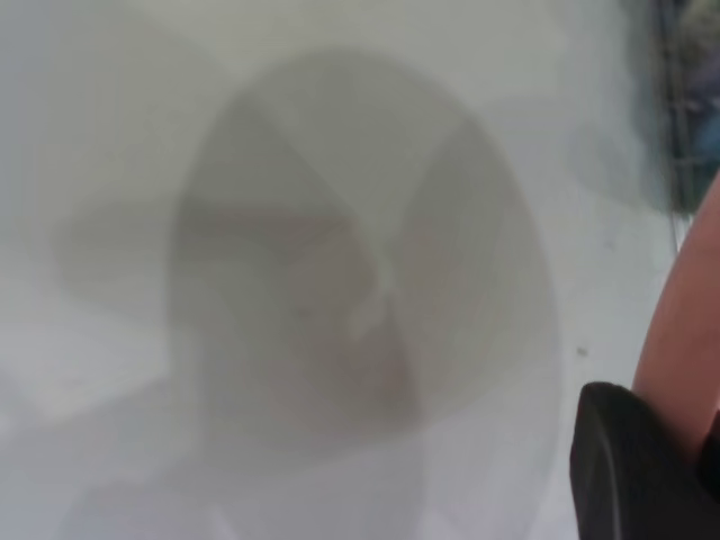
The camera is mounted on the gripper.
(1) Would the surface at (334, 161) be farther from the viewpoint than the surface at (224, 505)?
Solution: yes
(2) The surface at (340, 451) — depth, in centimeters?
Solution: It's roughly 20.4 centimetres from the lens.
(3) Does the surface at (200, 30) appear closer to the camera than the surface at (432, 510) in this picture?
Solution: yes
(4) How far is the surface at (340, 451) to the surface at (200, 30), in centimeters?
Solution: Somewhere around 12.3 centimetres.
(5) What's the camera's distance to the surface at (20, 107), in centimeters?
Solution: Roughly 14.3 centimetres.
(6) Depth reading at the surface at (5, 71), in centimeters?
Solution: 14.2 centimetres from the camera.
